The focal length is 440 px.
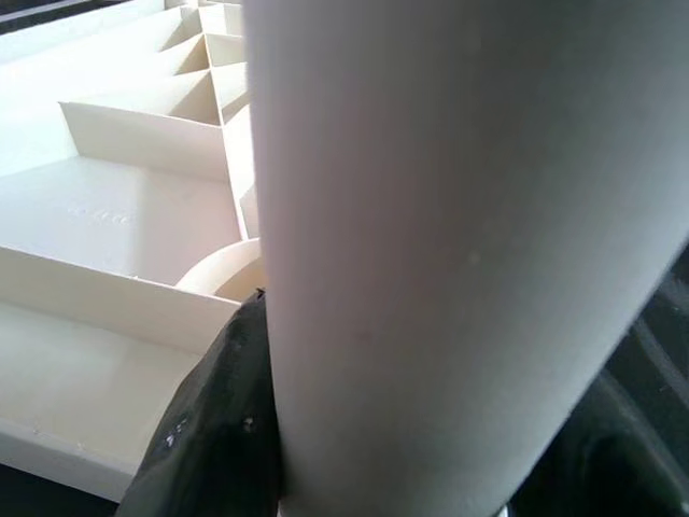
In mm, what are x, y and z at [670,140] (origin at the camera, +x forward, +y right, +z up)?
(42, 31, 11)

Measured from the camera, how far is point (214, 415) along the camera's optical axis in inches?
2.28

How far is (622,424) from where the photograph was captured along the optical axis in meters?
0.058

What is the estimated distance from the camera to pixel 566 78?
1.54 inches

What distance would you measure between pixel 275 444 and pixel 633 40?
0.061 meters

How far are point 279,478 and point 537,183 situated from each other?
53 millimetres

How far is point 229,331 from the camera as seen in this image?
69 mm

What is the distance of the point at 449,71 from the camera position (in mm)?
40

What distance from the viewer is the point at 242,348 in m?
0.066

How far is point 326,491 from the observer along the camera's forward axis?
0.060 meters

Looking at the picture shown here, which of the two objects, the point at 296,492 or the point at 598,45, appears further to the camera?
the point at 296,492

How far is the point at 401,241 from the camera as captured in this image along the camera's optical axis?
0.049 meters

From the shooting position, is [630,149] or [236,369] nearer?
[630,149]

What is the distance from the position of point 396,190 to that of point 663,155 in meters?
0.026

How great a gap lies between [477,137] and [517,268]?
1.6 cm

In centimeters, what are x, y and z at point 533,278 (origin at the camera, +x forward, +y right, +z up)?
(5.0, 2.2, -0.3)

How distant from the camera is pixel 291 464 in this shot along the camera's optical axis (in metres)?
0.062

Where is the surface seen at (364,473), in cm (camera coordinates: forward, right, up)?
(5.6, 0.3, -2.9)

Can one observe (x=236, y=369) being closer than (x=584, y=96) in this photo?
No
